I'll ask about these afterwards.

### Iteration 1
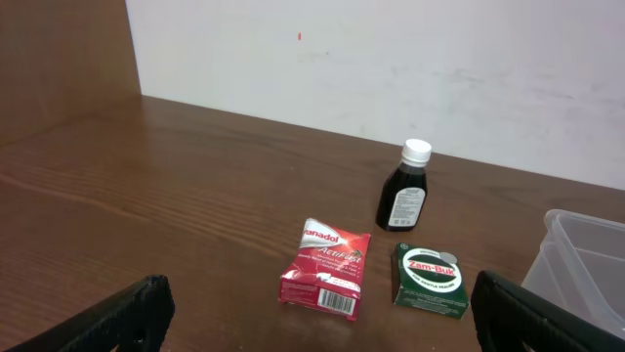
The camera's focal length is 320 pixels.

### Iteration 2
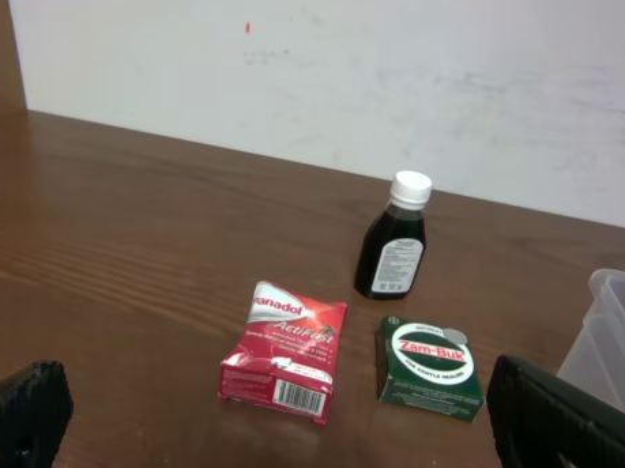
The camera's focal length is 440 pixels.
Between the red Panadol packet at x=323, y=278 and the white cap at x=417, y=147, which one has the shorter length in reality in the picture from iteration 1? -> The white cap
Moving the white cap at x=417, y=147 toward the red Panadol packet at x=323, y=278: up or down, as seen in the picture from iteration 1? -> Down
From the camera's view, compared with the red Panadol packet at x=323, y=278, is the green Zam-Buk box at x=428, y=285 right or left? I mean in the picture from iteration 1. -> Right
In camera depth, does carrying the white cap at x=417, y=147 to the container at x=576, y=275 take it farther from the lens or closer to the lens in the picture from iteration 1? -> Closer
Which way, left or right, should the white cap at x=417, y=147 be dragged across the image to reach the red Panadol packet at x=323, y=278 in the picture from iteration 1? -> Left
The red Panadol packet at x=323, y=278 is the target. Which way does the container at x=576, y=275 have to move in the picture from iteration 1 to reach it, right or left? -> Left
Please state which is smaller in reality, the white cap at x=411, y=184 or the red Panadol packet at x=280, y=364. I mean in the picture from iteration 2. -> The white cap
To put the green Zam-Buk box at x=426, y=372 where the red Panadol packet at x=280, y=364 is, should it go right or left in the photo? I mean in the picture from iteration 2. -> Left
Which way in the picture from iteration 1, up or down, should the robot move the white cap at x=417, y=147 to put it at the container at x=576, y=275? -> Down
